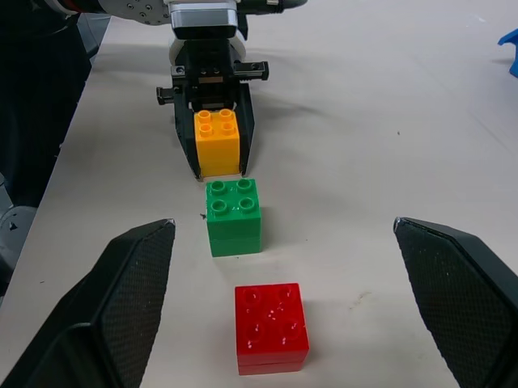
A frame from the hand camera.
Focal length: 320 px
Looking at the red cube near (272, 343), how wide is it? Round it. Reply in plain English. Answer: Looks like 1 in.
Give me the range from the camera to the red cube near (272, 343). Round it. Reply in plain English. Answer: Around 5 in.
